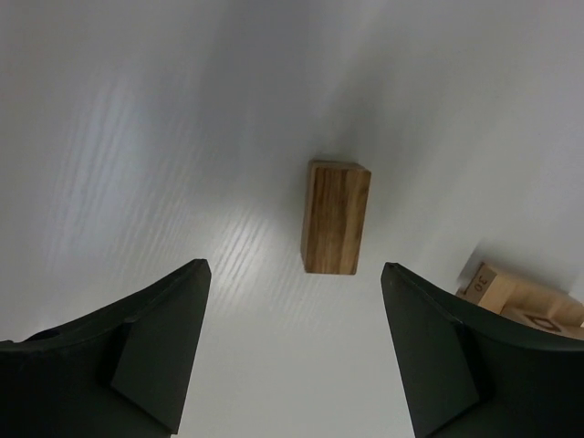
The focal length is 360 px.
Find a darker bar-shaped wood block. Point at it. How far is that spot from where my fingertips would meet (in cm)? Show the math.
Where the fingertips would meet: pixel (291, 275), depth ≈ 14.9 cm
Darker bar-shaped wood block: pixel (338, 191), depth ≈ 18.7 cm
Forward = object depth − fingertip depth = 18.7 − 14.9 = 3.8 cm
Right of the fingertips ≈ 2.3 cm
Down from the fingertips ≈ -3.8 cm
Total distance = √(forward² + right² + down²) = √(3.8² + 2.3² + (-3.8)²) = 5.8 cm
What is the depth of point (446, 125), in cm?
20.9
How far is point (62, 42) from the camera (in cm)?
18.0
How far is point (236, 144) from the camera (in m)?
0.203
